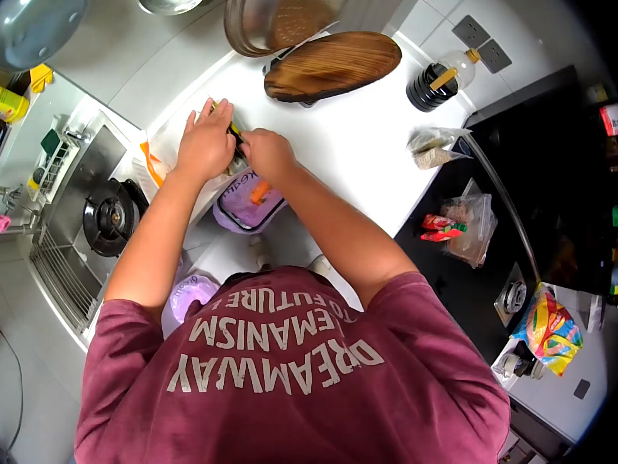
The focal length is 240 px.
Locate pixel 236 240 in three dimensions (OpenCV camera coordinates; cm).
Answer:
(-37.5, 4.6, 118.8)

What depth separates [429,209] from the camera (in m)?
0.609

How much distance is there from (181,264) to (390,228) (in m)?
0.994

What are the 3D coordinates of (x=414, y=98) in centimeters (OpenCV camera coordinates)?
(32.4, -38.7, 57.3)

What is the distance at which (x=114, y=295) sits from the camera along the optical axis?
21.0 cm

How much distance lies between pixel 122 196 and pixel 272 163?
0.521 metres

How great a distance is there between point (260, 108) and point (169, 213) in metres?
0.383

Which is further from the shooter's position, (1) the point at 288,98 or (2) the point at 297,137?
(2) the point at 297,137

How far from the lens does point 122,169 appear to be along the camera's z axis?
626 millimetres

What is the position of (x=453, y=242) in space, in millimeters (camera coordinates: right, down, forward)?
(410, 30, 579)

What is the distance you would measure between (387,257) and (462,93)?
690 millimetres

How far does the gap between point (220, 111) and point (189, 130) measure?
63mm

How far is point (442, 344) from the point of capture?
18.7 centimetres

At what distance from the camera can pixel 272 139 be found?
365 mm

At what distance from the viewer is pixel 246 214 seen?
2.309 ft

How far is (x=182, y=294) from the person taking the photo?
1030mm

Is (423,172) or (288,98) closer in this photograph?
(288,98)

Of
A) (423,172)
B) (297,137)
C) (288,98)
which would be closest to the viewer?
(288,98)

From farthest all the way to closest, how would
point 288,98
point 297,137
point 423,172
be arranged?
1. point 423,172
2. point 297,137
3. point 288,98

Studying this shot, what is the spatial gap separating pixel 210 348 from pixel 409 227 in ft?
1.903

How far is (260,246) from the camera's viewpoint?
123.0cm

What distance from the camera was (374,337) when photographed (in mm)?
216
